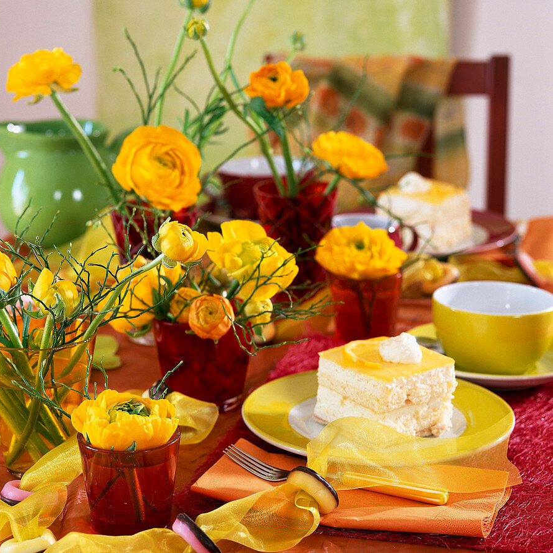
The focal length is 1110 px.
distance between the yellow organza ribbon at (282, 498) and the silver fork at (344, 479) (inches) = 1.9
the orange cloth napkin at (363, 501) distance from viewpoint (inches) = 29.8
measured distance the orange cloth napkin at (363, 501) to the slice of layered cream cake at (388, 384) (inches) = 3.6
the yellow dessert plate at (299, 424) camera depth (inches) = 33.2
